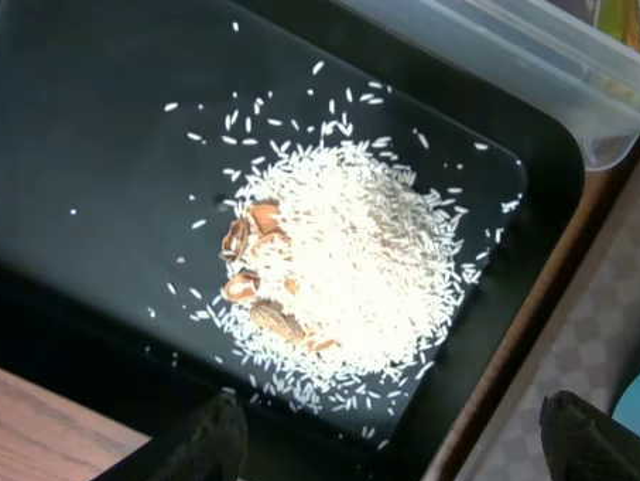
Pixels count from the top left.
the black tray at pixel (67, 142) from gripper fingertips - 20.5 centimetres
